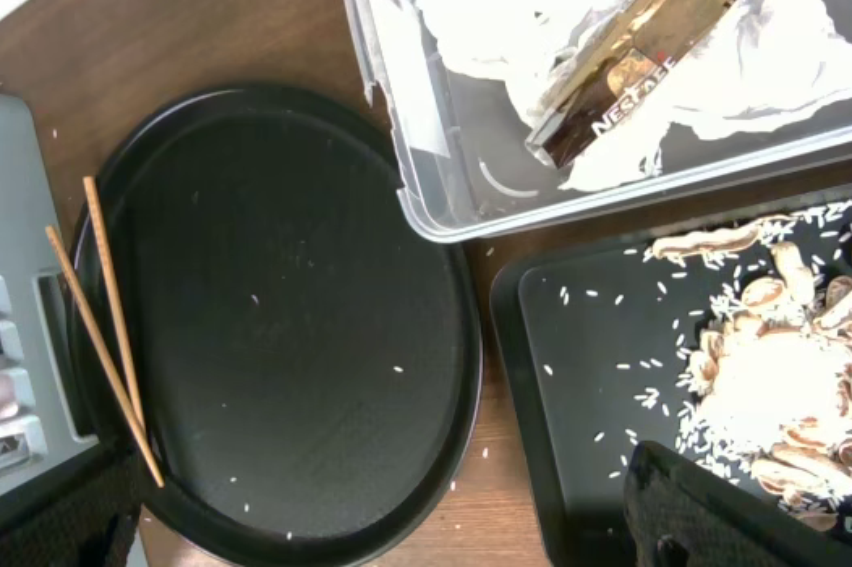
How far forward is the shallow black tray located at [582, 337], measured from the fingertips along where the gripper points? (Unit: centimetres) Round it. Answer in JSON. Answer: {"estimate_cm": 19}
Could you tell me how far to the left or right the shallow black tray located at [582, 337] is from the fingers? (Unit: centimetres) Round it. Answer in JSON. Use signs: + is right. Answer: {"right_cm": 12}
